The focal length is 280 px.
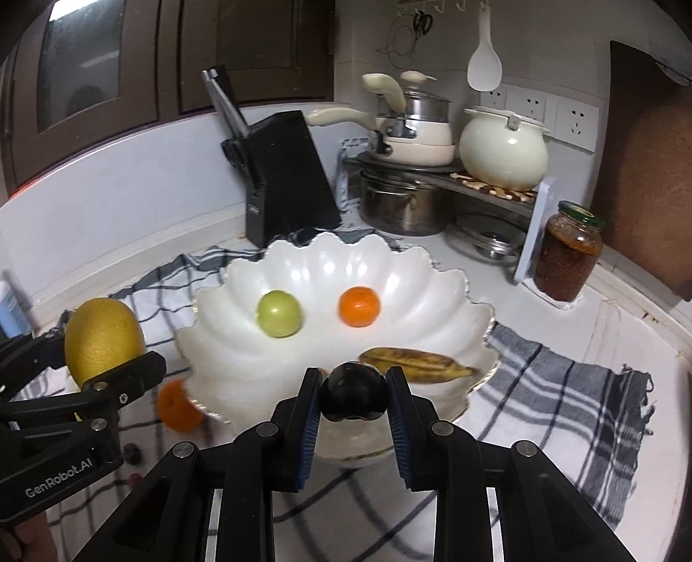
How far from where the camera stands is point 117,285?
394 millimetres

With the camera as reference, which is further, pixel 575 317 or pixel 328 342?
pixel 575 317

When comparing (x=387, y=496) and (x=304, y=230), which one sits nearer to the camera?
(x=387, y=496)

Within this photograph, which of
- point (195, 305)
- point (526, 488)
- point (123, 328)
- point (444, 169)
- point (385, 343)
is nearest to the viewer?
point (526, 488)

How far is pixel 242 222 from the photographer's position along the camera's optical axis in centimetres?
52.5

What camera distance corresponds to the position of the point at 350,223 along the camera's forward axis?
57.4 cm

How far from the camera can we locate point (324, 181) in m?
0.481

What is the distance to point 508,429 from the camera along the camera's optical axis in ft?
0.655

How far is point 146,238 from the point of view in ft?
1.385

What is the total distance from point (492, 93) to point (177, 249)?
69.3 centimetres

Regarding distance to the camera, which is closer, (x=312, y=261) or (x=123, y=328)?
(x=123, y=328)

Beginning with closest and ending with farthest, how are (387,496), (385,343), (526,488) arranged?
(526,488)
(387,496)
(385,343)

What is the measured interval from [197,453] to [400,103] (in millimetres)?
488

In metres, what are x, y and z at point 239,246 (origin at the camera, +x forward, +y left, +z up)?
(0.496, 0.196, 0.066)

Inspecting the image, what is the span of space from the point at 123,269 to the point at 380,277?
1.471ft

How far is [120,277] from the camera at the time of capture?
39.7cm

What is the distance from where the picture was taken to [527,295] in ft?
1.240

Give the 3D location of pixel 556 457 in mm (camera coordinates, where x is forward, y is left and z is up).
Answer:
(163, -187, -154)

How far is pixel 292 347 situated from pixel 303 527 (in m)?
0.178

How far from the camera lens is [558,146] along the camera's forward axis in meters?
0.376

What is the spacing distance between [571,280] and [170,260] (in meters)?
0.677

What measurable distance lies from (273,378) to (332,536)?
153mm

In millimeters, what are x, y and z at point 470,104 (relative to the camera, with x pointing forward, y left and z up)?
(483, -263, 386)
